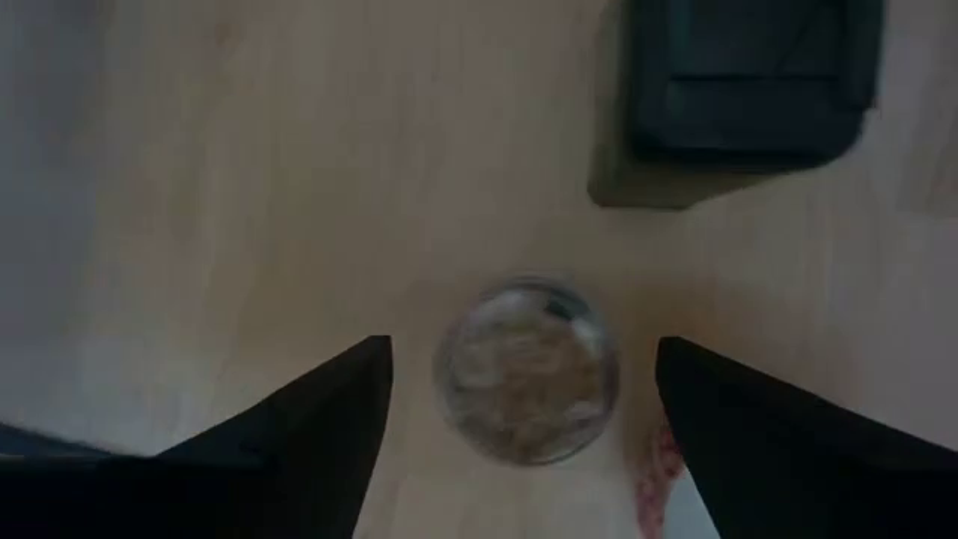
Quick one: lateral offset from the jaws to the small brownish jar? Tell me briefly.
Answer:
4 mm to the right.
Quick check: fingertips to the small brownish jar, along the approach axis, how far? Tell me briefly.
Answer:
Something like 35 mm.
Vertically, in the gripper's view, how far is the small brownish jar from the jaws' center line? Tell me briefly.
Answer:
Move 24 mm down.
